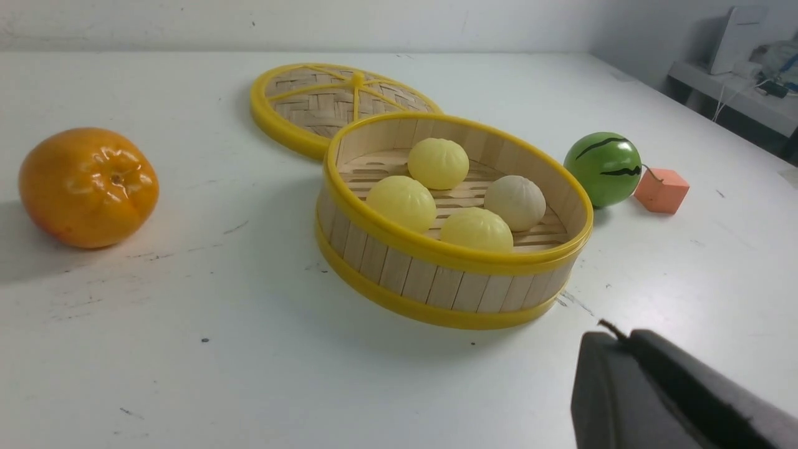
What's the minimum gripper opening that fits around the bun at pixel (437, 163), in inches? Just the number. 2.2
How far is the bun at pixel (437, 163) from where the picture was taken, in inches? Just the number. 19.0
